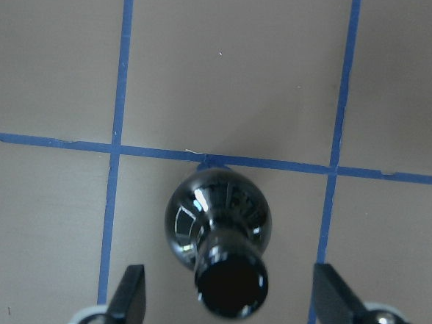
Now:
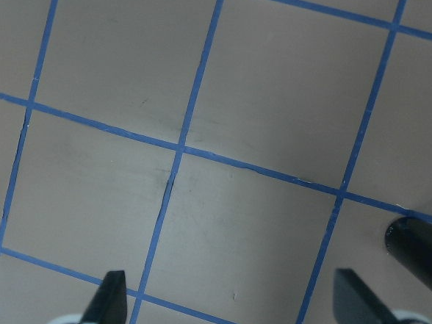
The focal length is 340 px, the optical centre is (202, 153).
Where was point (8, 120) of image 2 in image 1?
out of view
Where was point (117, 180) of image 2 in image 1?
out of view
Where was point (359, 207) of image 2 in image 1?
[142, 162]
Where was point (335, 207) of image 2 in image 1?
[111, 168]
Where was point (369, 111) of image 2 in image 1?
[127, 35]
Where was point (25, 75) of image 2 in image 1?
out of view
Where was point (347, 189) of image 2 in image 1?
[122, 142]
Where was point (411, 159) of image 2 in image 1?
[192, 88]
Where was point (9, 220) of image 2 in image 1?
out of view
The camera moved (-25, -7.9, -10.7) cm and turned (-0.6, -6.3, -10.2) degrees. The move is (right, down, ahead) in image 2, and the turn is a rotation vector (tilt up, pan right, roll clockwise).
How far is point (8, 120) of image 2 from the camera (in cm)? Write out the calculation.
Match in image 1: out of view, so can't triangulate
Depth by eye ≈ 52.7 cm
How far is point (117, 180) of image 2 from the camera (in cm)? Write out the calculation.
Match in image 1: out of view, so can't triangulate
Depth by eye ≈ 51.7 cm
